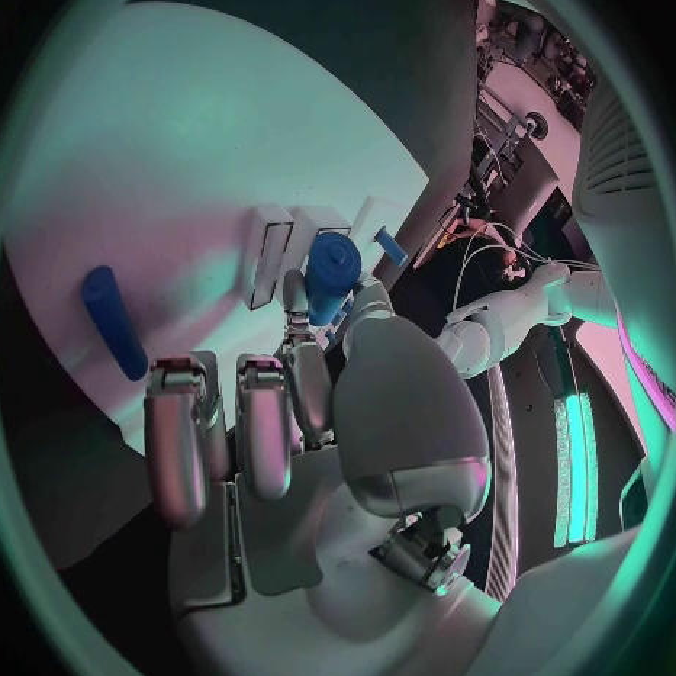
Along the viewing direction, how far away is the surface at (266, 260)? Roughly 10.2 cm.
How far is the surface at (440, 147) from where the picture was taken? It's roughly 19.7 cm from the lens.
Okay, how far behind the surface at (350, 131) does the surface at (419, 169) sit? That's about 10.6 cm.
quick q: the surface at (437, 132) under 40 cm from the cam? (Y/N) Y
